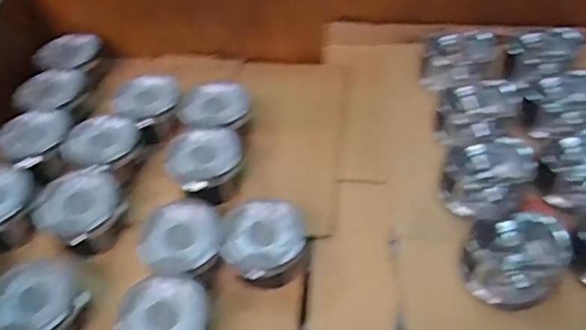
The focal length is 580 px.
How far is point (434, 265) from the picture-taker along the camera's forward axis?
1.960 feet

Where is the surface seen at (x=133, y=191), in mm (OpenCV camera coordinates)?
(-207, 34, 749)

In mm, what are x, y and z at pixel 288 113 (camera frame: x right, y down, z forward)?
(-7, -79, 888)

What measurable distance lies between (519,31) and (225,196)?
18.41 inches

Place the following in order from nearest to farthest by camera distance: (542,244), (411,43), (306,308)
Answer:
(542,244)
(306,308)
(411,43)

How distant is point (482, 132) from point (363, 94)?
230mm

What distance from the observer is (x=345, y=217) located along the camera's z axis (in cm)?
71.6

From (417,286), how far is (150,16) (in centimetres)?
59.2

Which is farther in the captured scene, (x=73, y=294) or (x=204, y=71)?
(x=204, y=71)

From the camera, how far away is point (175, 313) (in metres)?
0.586

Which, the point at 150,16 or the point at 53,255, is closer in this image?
the point at 53,255

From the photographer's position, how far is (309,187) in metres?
0.777

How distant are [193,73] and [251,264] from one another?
419mm

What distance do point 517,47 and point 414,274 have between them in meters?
0.352

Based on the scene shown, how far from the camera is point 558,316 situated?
56.2cm

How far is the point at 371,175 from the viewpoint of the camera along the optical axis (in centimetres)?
75.5

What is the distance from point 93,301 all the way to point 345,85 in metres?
0.480

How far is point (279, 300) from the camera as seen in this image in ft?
2.121

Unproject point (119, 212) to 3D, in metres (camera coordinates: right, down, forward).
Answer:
(-0.218, 0.060, 0.729)

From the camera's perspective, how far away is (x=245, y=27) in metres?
0.896

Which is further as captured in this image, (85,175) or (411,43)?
(411,43)

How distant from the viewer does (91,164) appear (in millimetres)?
734

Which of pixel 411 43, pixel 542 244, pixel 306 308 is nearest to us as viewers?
pixel 542 244
